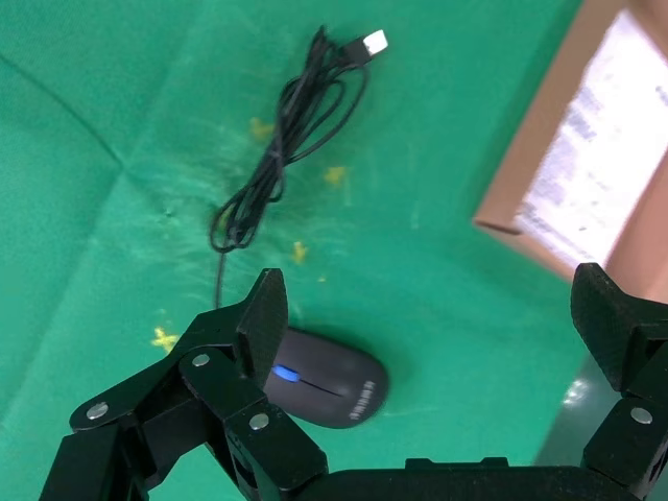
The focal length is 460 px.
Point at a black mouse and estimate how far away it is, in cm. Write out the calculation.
Position in the image: (325, 379)
Opposite edges: (314, 423), (343, 343)
Size in pixels = √((343 - 314)² + (423 - 343)²) = 85 px
True size ≈ 6.1 cm
Depth = focal length · true size / size in pixels = 460 · 6.1 / 85 = 33.0 cm
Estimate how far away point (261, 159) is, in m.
0.263
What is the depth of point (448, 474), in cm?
6.8
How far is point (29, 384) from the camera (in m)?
0.248
